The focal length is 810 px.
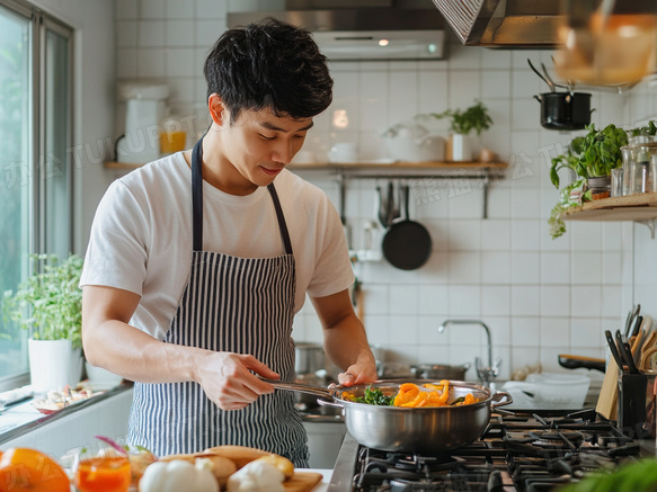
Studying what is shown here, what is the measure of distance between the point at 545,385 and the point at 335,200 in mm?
1216

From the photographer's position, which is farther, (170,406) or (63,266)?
(63,266)

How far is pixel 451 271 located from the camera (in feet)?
11.4

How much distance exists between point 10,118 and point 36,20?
404 mm

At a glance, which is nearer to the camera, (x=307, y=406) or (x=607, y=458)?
(x=607, y=458)

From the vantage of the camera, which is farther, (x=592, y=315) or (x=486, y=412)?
(x=592, y=315)

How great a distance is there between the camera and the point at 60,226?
3.23m

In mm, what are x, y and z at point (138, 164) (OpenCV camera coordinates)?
(-817, -348, 3463)

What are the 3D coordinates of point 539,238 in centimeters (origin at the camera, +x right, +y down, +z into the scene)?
(90, -3, 345)

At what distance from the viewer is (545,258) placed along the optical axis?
135 inches

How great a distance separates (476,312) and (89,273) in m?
2.21

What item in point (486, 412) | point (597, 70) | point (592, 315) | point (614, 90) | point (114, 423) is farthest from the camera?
point (592, 315)

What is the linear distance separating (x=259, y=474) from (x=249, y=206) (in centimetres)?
71

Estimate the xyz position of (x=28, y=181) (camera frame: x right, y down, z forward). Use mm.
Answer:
(-1100, -236, 2963)

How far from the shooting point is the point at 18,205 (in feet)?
9.56

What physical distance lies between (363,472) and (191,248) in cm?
60

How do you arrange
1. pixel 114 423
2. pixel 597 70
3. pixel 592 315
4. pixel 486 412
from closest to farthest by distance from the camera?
1. pixel 597 70
2. pixel 486 412
3. pixel 114 423
4. pixel 592 315

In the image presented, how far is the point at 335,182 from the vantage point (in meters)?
3.52

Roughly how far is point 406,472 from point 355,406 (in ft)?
0.50

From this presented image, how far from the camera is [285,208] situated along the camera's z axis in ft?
5.99

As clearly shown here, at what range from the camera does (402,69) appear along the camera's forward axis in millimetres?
3484

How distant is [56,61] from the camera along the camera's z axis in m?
3.16

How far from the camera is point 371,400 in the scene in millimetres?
1515
